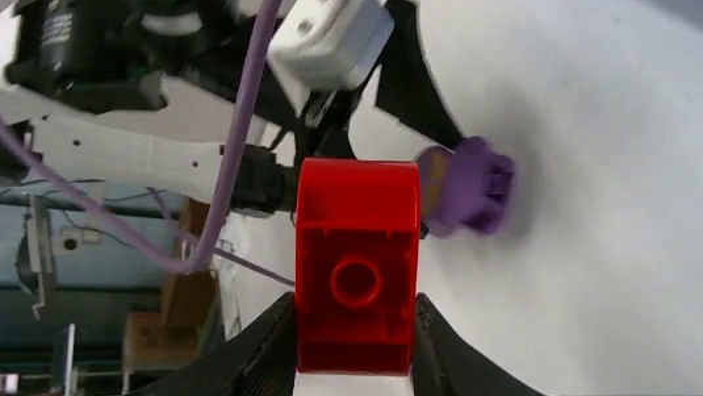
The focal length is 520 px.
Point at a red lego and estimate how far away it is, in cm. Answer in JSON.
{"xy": [356, 205], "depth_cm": 13.2}
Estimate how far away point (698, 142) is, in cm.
27.4
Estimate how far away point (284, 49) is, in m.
0.25
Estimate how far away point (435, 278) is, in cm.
47.3
